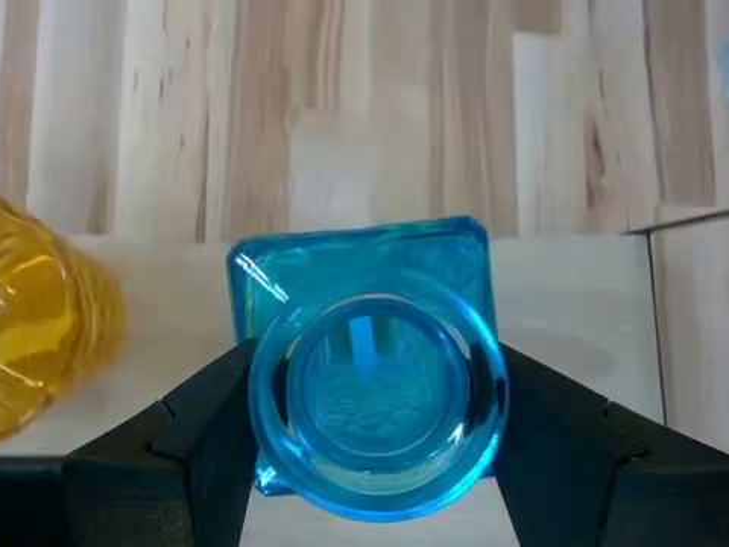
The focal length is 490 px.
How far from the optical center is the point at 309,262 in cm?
10.8

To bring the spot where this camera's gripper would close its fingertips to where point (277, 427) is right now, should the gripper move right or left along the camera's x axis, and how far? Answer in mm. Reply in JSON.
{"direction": "left", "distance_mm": 18}

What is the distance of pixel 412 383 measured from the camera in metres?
0.086

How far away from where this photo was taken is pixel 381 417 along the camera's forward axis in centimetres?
8.5

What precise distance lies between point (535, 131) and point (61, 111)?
0.267m

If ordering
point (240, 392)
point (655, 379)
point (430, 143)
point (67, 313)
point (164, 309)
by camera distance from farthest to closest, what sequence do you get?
point (430, 143), point (655, 379), point (164, 309), point (67, 313), point (240, 392)

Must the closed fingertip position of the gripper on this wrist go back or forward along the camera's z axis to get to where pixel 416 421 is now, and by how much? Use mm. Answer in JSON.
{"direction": "back", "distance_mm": 25}

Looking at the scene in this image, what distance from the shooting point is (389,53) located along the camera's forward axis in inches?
11.32

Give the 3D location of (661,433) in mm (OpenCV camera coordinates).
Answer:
(39, 21, 67)

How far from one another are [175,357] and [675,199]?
0.306m

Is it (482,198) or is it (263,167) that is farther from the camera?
(482,198)

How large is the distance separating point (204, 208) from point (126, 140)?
5.4 centimetres

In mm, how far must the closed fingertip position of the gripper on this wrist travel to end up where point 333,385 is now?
26

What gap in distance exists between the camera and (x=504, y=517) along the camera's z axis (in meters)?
0.228

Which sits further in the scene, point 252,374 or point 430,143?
point 430,143

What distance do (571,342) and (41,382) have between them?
0.220 metres

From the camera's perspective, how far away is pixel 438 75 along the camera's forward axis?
11.52 inches

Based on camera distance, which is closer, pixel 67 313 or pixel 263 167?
pixel 67 313

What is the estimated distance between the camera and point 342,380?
8.5 cm

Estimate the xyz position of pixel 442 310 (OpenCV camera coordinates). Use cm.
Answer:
(1.3, 0.6, 8.7)

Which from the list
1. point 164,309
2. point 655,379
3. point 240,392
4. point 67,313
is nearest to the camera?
point 240,392

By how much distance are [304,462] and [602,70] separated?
32.2 cm

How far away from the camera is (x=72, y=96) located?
24.8 cm

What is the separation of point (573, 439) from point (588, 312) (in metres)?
0.192

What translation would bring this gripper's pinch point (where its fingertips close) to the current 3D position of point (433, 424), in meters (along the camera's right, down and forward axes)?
(0.009, 0.006, -0.025)

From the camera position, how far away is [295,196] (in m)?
0.268

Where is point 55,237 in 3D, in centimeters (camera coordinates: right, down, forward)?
(-8.9, -1.0, 13.5)
